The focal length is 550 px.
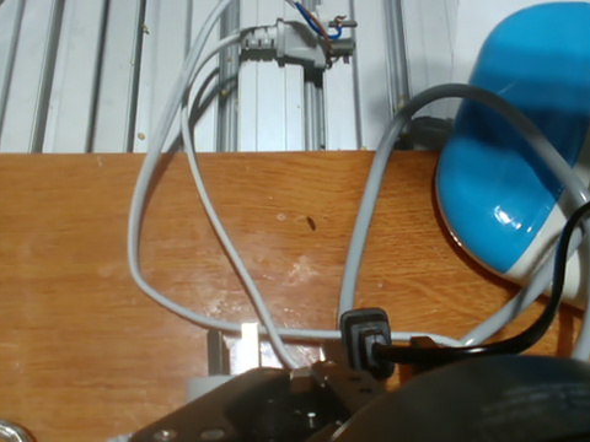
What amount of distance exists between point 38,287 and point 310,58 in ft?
0.572

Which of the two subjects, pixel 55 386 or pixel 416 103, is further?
pixel 416 103

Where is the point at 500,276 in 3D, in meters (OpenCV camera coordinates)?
(0.094, 0.026, 0.258)

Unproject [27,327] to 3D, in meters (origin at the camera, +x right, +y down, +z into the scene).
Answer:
(-0.117, 0.047, 0.242)

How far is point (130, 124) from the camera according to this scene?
0.284m

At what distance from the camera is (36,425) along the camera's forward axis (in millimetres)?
228

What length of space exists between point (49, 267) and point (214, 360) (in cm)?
9.4

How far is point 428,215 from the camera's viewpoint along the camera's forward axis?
26.8cm

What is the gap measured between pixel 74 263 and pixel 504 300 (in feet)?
0.644

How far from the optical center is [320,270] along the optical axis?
25.5 centimetres

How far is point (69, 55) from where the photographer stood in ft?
0.975

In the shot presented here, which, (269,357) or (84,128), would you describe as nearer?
(269,357)

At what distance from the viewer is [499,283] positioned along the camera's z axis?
0.843ft

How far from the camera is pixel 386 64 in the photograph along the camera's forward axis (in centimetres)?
30.1

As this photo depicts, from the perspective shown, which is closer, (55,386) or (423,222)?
(55,386)

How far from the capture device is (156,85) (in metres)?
0.293

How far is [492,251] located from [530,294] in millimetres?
23

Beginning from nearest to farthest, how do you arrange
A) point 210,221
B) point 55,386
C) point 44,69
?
point 55,386 < point 210,221 < point 44,69

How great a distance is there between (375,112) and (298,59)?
51mm

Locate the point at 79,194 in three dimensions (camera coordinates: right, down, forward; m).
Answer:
(-0.103, -0.013, 0.265)

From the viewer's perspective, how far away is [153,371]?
238 mm

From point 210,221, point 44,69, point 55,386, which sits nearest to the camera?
point 55,386

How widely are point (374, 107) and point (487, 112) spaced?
57 millimetres
